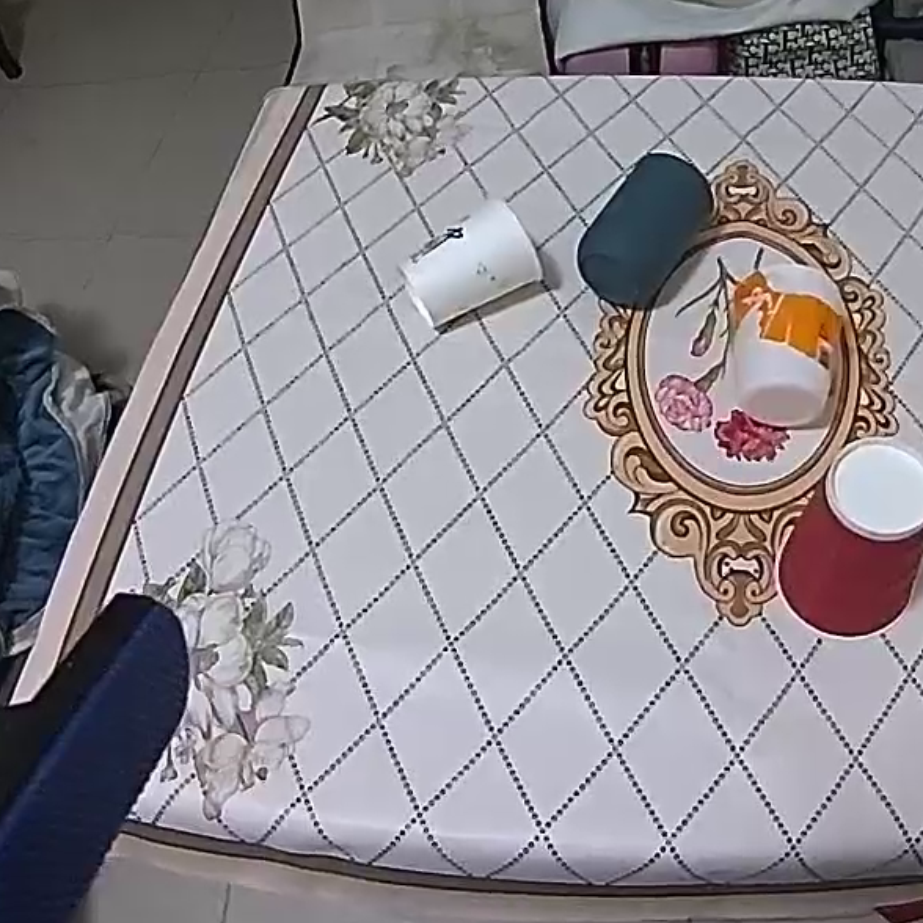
> If this photo were flipped upside down, would the red cup at (859, 542) appear below the orange-and-white cup at (780, 338)?
no
> Which direction, left or right, would you tug the orange-and-white cup at (780, 338) to get it farther from the middle of the image?
right
> To keep the red cup at (859, 542) in view, which half of the photo should you cover, the right or left?
left
> After turning the image a quarter turn counterclockwise, would the red cup at (859, 542) sit below or above the dark teal cup at (642, 228)?
above
> Is a rightward sweep from the image centre the one that risks meeting the orange-and-white cup at (780, 338)?
yes
